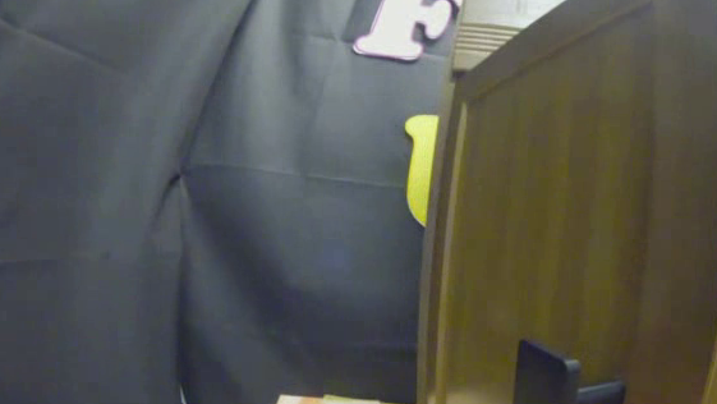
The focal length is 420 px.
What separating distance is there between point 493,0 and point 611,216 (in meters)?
0.351

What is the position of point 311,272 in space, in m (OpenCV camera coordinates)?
(-0.113, 0.175, 0.914)

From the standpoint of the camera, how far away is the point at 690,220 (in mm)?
99

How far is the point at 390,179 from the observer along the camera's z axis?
0.950m

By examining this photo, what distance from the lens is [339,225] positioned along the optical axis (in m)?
0.931

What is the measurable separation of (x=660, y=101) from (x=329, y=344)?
0.897 meters

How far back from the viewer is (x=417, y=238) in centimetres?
91.6

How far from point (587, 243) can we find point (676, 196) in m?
0.053

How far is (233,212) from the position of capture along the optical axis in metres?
0.930

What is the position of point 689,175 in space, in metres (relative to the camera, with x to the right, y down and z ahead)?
(0.107, -0.013, 0.102)

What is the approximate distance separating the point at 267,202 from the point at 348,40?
0.510m

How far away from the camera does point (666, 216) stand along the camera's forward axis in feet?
0.361

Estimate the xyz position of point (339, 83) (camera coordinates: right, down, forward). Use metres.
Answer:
(-0.067, -0.331, 1.000)

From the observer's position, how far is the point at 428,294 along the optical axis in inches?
14.46

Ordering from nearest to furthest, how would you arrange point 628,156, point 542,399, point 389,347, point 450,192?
point 542,399, point 628,156, point 450,192, point 389,347

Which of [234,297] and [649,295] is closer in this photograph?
[649,295]

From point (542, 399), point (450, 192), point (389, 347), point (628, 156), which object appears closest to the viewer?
point (542, 399)

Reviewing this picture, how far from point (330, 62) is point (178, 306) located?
751 millimetres

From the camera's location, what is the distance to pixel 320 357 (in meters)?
0.893

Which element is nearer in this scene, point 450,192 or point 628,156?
point 628,156

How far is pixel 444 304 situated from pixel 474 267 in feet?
0.264

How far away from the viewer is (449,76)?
0.384m

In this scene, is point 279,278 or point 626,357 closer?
point 626,357
